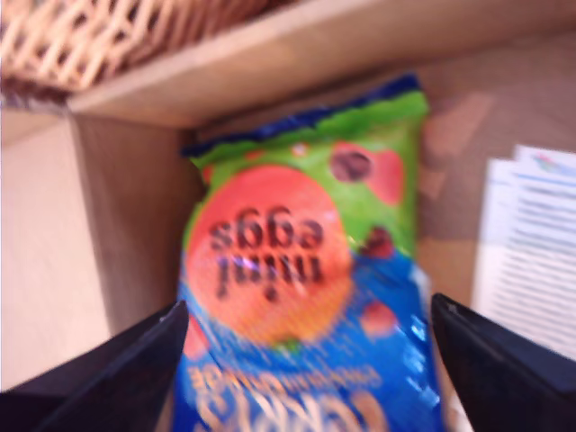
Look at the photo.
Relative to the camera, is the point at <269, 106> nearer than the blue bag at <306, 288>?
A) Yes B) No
B) No
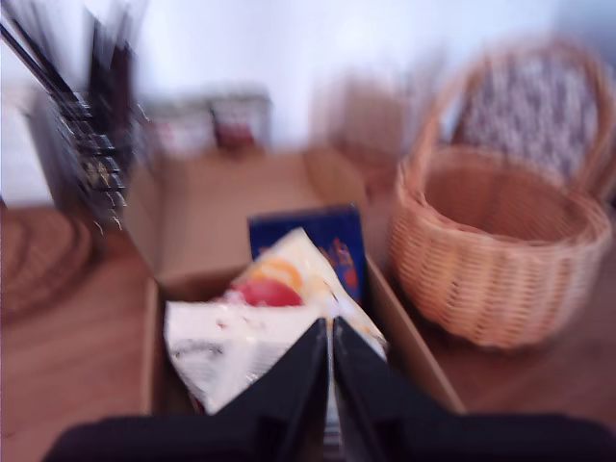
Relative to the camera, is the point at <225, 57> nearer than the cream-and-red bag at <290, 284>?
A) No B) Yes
A) No
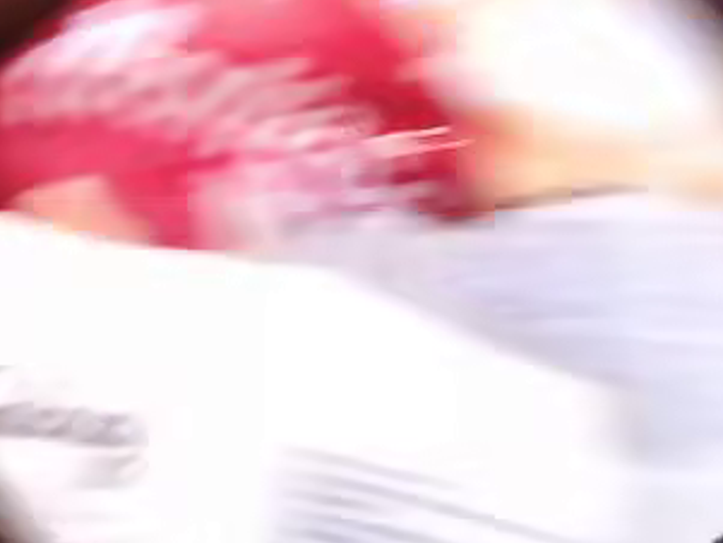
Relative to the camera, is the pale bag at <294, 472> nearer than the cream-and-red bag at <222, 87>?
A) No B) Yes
B) Yes
